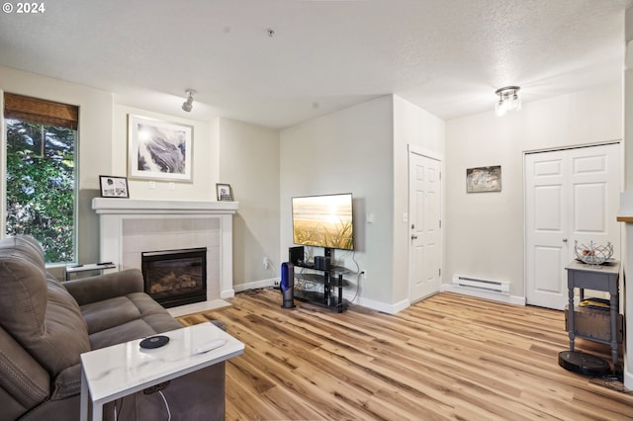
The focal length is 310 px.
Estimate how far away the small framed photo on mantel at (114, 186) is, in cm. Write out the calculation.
Endpoints: (99, 187), (128, 187)
Real span ~ 33.8 cm
Apparent span = 128 - 99 = 29 px
Depth = focal length * real span / apparent span = 310 * 33.8 / 29 = 361.3 cm
